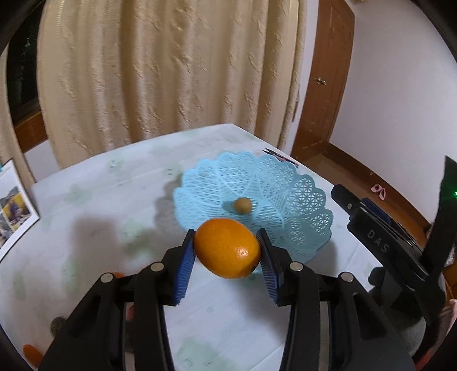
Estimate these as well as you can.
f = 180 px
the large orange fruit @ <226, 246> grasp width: 4.2 centimetres
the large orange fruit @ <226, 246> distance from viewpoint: 9.4 centimetres
